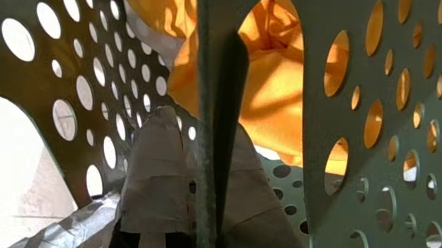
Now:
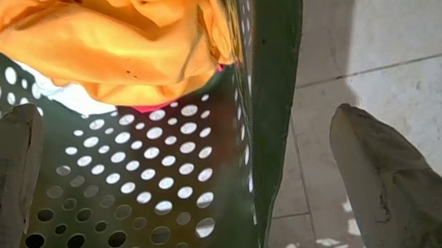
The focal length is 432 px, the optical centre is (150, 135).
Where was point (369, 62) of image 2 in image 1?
out of view
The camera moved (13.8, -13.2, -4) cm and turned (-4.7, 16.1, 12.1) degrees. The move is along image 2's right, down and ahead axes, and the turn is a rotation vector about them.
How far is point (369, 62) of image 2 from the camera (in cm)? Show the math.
Match in image 1: out of view, so can't triangulate
Depth by eye ≈ 47.2 cm
